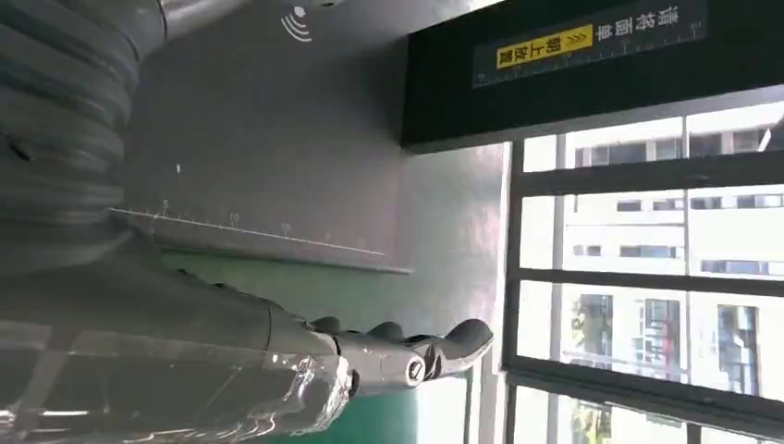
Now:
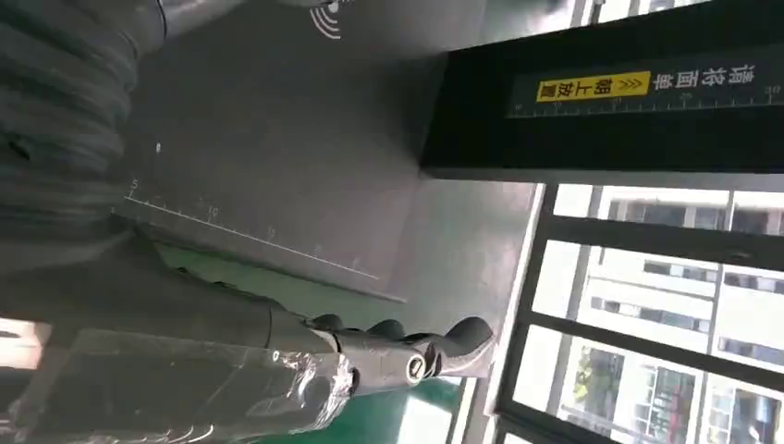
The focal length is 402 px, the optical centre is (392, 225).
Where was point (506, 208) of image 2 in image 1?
[481, 173]
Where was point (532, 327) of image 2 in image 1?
[523, 283]
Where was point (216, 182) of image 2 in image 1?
[230, 190]
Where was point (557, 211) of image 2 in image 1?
[526, 168]
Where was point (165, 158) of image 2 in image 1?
[186, 176]
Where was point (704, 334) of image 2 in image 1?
[681, 259]
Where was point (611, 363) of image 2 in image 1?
[602, 305]
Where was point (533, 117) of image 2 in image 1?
[497, 83]
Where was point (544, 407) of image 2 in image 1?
[547, 355]
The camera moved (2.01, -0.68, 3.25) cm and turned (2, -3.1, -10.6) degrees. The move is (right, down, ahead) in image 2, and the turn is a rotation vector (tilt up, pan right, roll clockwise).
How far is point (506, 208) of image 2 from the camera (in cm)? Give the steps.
Same point in image 1: (481, 173)
Lens distortion: small
Corrected for the turn = (481, 173) rotated by (-2, 3.1, 10.6) degrees = (511, 206)
Shift in x = 511 - 506 = 5 px, too small to triangulate
Depth: about 66.9 cm
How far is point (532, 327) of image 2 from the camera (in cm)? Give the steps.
Same point in image 1: (523, 283)
Lens distortion: small
Corrected for the turn = (523, 283) rotated by (-2, 3.1, 10.6) degrees = (534, 324)
Shift in y = 324 - 327 = -3 px, too small to triangulate
Depth: about 238.1 cm
